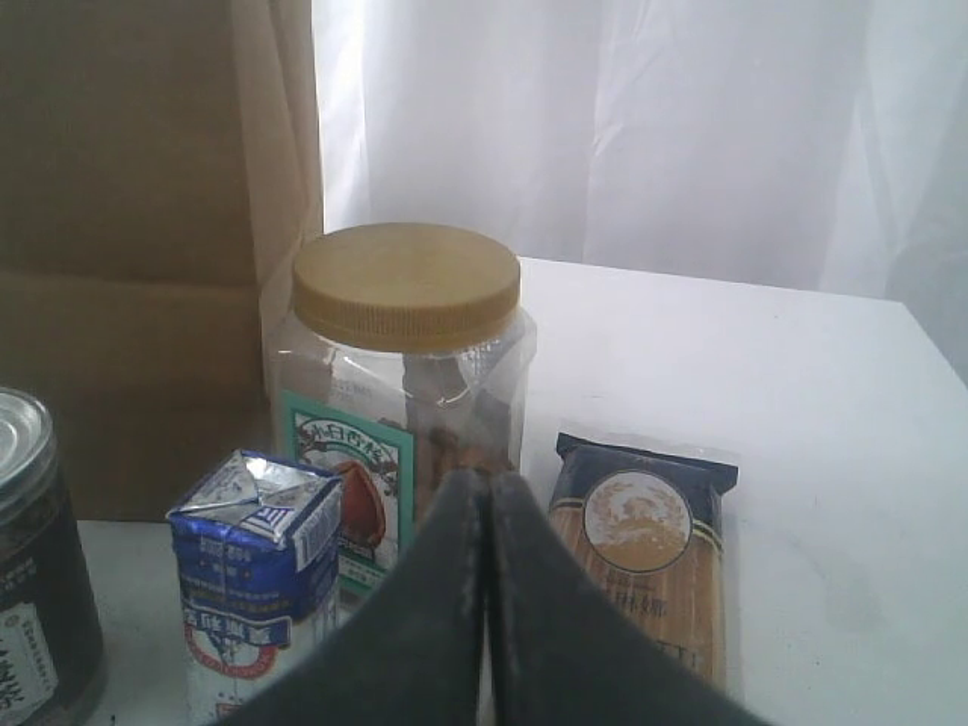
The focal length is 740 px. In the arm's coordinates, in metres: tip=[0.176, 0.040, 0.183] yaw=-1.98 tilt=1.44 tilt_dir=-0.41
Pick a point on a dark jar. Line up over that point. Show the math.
Dark jar: pixel (38, 561)
Going straight down, the gripper lands: below the picture
Error right in the picture ~ -0.142 m
Error up in the picture ~ 0.092 m
Picture right, in the arm's axes = (cos(yaw), sin(yaw)) = (cos(-1.98), sin(-1.98)) = (-0.398, -0.917)
Picture up, in the arm's axes = (-sin(yaw), cos(yaw)) = (0.917, -0.398)
Move = error right * picture right + error up * picture up = -0.142 * (-0.398, -0.917) + 0.092 * (0.917, -0.398) = (0.141, 0.094) m
New position = tip + move = (0.176, 0.040) + (0.141, 0.094) = (0.317, 0.134) m
Length of the move = sqrt(0.141**2 + 0.094**2) = 0.169 m
Lined up already (within 0.02 m)? 0.169 >= 0.02, so no
